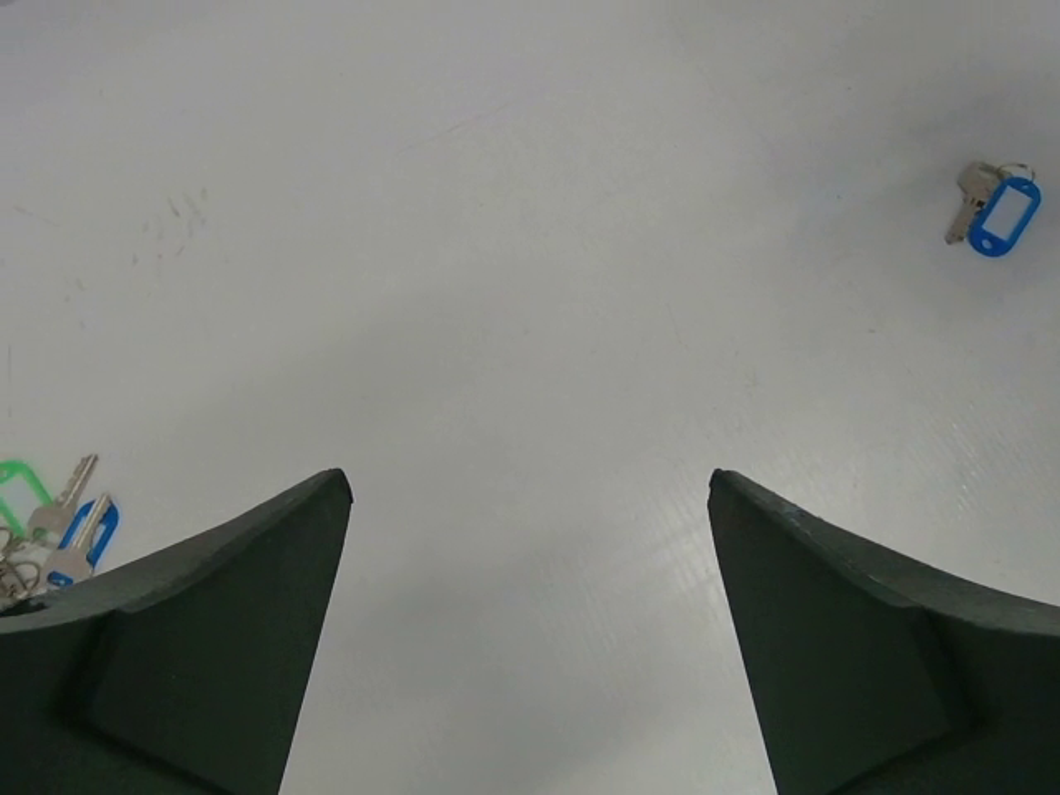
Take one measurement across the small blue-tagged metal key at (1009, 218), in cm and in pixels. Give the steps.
Physical span ≈ 2.2 cm
Endpoints: (987, 204), (1024, 228)
Span in the image = √((1024 − 987)² + (228 − 204)²) = 44 px
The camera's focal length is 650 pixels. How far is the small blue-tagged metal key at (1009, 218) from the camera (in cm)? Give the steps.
Depth = focal length × physical span ÷ span in the image = 650 × 2.2 ÷ 44 = 32.5 cm
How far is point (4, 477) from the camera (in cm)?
35.1
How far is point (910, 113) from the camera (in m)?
0.361
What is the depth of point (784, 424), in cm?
32.1
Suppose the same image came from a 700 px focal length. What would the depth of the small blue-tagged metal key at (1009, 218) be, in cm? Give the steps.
Depth = focal length × physical span ÷ span in the image = 700 × 2.2 ÷ 44 = 35.0 cm
